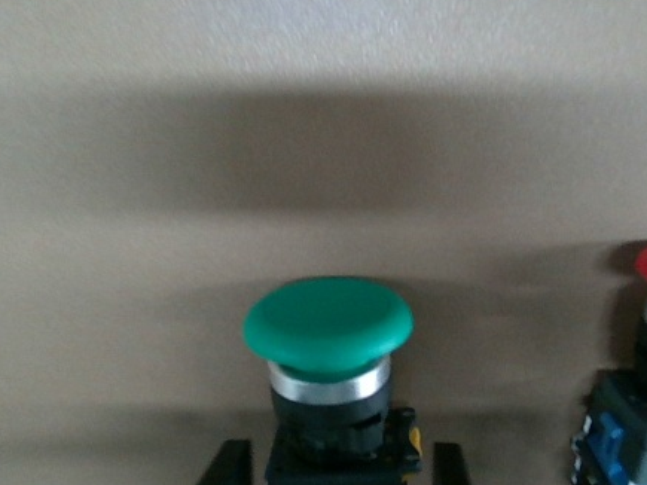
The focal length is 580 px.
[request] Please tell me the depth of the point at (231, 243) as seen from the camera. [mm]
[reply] 150 mm.
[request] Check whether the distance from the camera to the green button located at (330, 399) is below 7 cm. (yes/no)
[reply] No.
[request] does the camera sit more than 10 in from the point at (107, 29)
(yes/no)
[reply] No.
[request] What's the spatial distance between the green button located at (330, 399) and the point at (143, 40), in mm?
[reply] 93 mm.
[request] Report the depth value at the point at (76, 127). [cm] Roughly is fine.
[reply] 15 cm.
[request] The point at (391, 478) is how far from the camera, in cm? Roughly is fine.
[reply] 13 cm.
